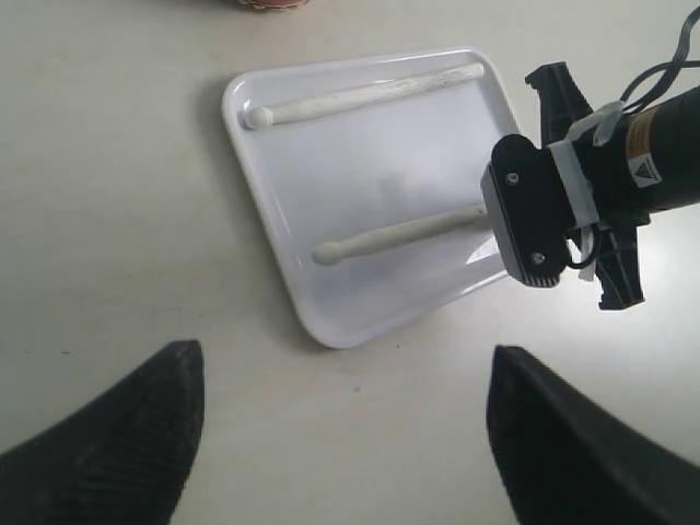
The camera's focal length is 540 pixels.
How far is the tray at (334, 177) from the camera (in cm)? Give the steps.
Real size: about 19.7 cm
Opposite edges: (347, 61), (439, 305)
Size in pixels = sqrt((439 - 347)^2 + (305 - 61)^2) = 261 px
Depth = focal length * real size / size in pixels = 540 * 19.7 / 261 = 40.8 cm
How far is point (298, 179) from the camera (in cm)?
36.9
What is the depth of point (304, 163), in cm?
37.5
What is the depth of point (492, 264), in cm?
43.0
